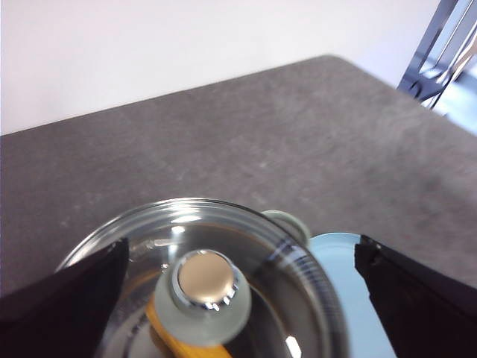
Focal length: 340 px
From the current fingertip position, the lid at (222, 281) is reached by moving 0.6 inches to the left, 3.1 inches down and 3.3 inches forward.
